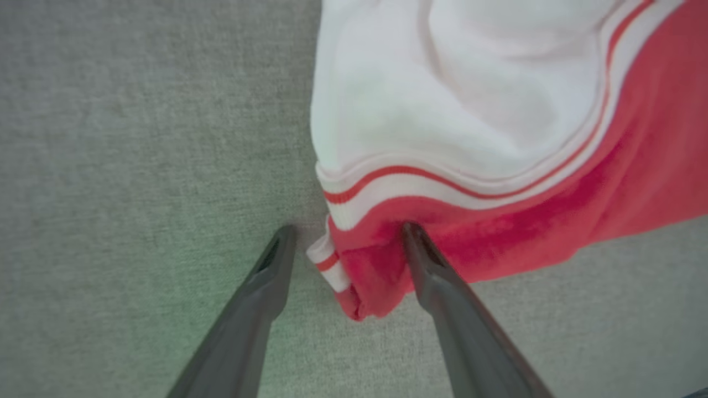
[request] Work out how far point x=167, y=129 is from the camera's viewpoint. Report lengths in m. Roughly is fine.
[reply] 0.08 metres
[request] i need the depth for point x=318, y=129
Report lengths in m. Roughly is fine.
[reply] 0.09 metres
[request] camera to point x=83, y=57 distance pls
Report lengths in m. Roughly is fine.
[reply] 0.08 metres
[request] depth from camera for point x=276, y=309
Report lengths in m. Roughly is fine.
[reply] 0.08 metres
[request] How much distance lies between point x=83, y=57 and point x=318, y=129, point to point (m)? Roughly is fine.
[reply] 0.08 metres
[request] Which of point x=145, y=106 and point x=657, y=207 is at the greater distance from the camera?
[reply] Point x=657, y=207
